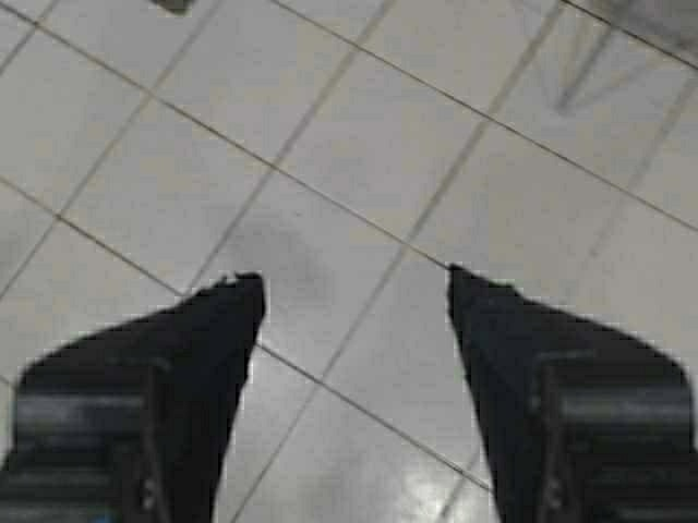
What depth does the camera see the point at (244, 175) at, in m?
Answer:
Maybe 1.30 metres.
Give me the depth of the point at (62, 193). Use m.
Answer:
Roughly 1.29 metres from the viewpoint.
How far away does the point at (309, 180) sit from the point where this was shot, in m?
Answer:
Around 1.30 metres.
